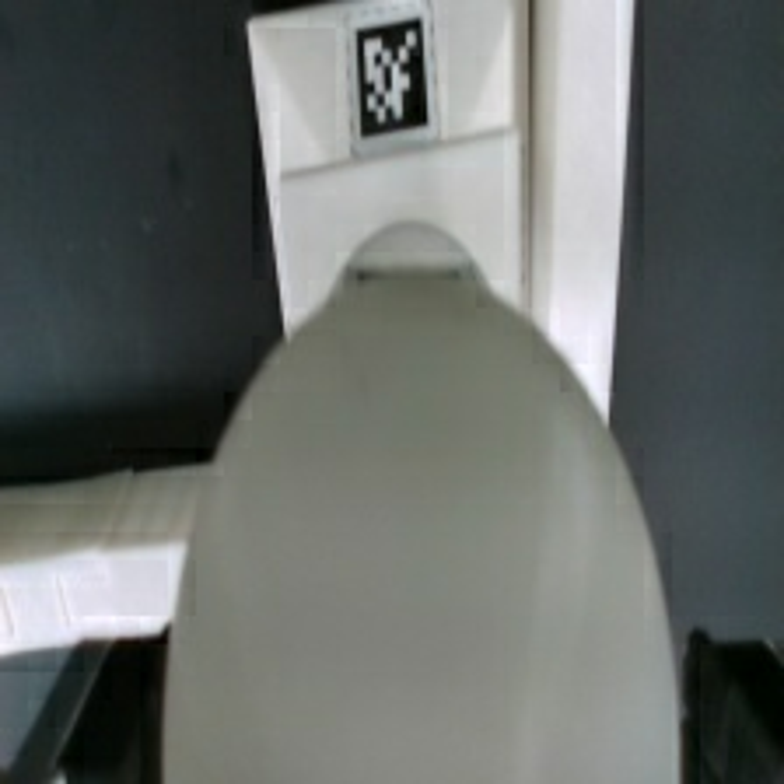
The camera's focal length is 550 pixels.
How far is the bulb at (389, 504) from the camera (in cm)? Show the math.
True span ~ 5.4 cm
Edge pixels: (201, 504), (638, 504)
Span in pixels = 638 - 201 = 437 px
Distance from the camera = focal length * true span / span in pixels = 550 * 5.4 / 437 = 6.8 cm
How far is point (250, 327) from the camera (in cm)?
20.2
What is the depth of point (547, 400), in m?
0.068
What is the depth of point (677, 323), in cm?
20.8
